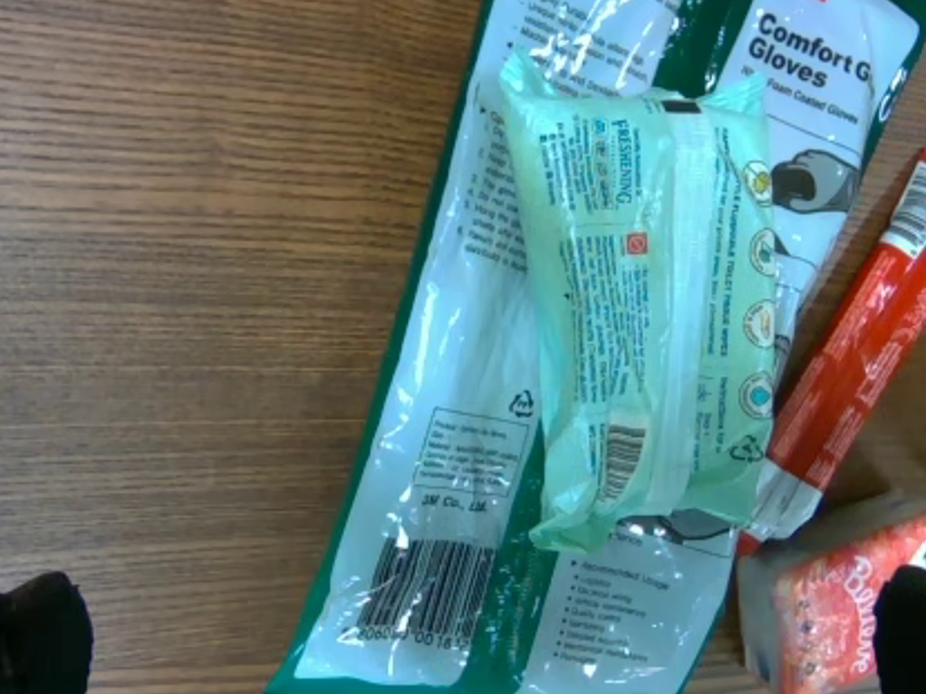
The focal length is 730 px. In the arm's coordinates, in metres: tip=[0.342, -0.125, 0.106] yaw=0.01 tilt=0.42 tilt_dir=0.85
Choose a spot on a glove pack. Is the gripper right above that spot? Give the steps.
Glove pack: at (433, 467)
Where the gripper would land: (386, 425)
Error right in the image ≈ 0.013 m
Error up in the image ≈ -0.012 m
Image right, in the arm's axes = (cos(yaw), sin(yaw)) = (cos(0.01), sin(0.01)) = (1.000, 0.010)
Image up, in the arm's axes = (-sin(yaw), cos(yaw)) = (-0.010, 1.000)
Move = error right × image right + error up × image up = 0.013 × (1.000, 0.010) + (-0.012) × (-0.010, 1.000) = (0.013, -0.012) m
New position = tip + move = (0.342, -0.125) + (0.013, -0.012) = (0.355, -0.137) m
Distance to move = √(0.013² + (-0.012)²) = 0.018 m
Lined up (within 0.02 m)? 0.018 < 0.02, so yes
